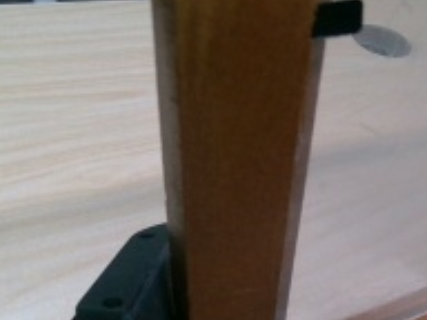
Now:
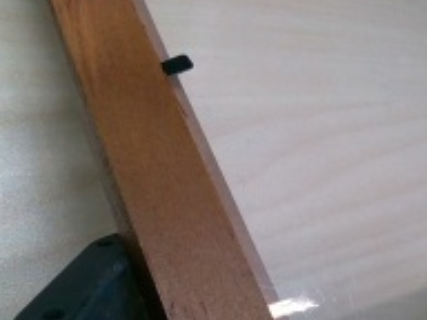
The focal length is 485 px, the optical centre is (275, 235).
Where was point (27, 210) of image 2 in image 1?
hidden
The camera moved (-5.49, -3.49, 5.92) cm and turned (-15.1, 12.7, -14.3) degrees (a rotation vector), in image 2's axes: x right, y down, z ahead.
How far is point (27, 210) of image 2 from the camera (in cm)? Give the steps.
Same point in image 1: hidden, so can't triangulate
Estimated depth ≈ 10.7 cm
